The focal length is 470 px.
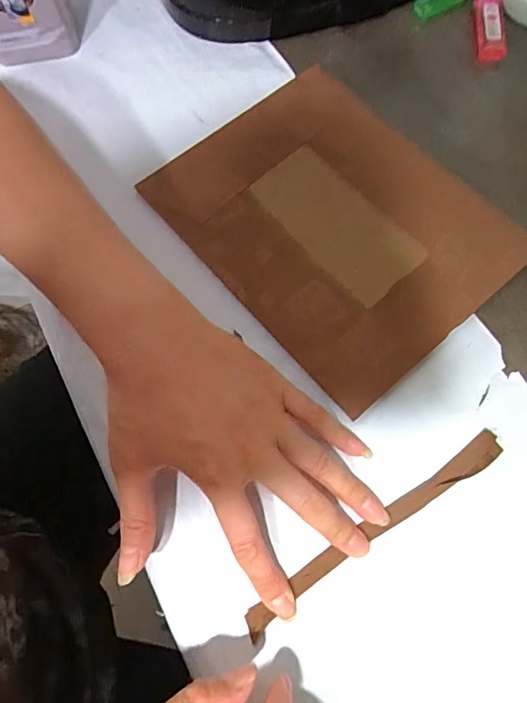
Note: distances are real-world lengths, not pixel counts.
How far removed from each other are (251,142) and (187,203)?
7.1 centimetres

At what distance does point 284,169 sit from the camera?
35.3 cm

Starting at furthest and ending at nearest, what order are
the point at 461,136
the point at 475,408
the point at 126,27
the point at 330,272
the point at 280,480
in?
the point at 126,27, the point at 461,136, the point at 330,272, the point at 475,408, the point at 280,480

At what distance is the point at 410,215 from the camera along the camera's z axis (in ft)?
1.10

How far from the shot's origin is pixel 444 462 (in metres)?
0.28

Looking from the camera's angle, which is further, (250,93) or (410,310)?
(250,93)

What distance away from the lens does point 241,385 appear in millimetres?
257

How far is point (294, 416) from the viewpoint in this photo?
27.0cm

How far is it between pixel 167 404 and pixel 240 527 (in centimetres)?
7.7

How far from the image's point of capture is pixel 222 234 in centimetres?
33.6

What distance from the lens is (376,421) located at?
294 millimetres

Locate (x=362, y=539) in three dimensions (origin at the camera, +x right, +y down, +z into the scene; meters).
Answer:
(0.056, 0.107, 0.269)

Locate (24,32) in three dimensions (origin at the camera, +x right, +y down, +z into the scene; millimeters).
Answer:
(-193, -257, 374)

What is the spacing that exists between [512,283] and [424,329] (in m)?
0.07

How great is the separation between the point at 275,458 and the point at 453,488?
109 millimetres

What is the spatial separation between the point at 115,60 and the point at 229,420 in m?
0.33

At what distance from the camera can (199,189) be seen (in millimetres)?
346

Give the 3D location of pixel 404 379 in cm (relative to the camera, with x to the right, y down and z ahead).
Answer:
(9.1, 1.8, 30.3)

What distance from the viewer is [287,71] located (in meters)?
0.39

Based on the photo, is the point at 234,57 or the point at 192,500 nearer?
the point at 192,500

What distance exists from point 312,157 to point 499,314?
17.6 centimetres

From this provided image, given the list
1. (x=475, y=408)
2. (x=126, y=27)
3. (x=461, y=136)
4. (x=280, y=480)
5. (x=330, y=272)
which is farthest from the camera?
(x=126, y=27)

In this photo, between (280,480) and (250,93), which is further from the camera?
(250,93)
